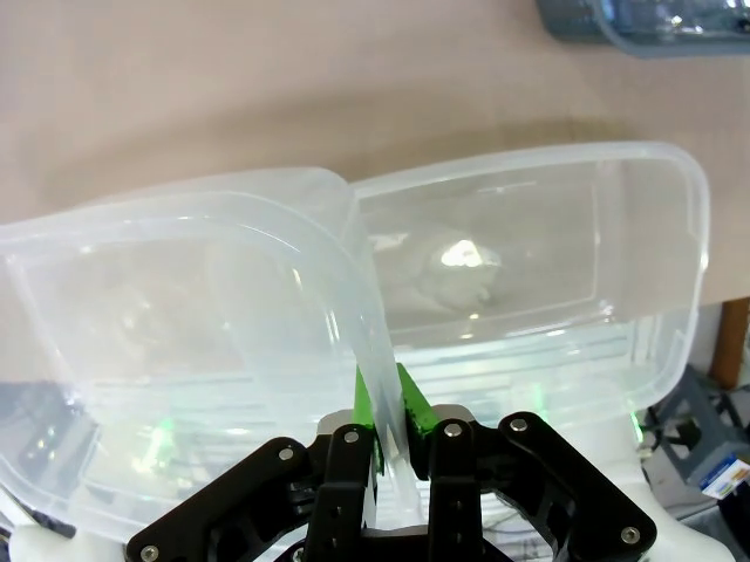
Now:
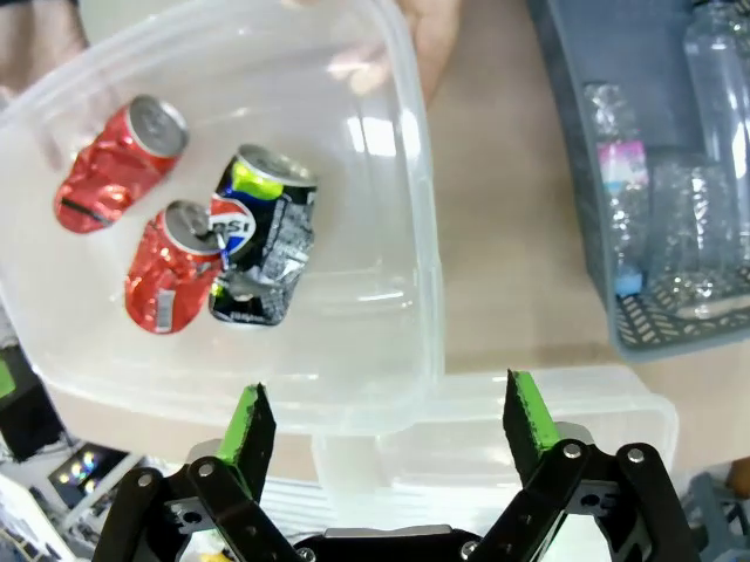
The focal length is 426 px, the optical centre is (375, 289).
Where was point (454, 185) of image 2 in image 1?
out of view
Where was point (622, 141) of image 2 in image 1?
out of view
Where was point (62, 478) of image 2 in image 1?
[30, 455]
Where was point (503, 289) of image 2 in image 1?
[444, 52]
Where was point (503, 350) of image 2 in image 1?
[456, 133]
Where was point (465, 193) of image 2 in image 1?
out of view
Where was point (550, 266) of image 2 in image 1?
[499, 20]
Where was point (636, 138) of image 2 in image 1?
out of view
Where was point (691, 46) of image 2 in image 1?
out of view
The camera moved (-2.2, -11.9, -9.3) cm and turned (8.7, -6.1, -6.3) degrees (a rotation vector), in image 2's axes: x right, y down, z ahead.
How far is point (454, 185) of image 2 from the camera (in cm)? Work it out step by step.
In image 1: out of view, so can't triangulate
Estimated depth ≈ 35.6 cm
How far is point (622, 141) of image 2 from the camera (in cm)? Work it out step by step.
In image 1: out of view, so can't triangulate
Estimated depth ≈ 30.2 cm
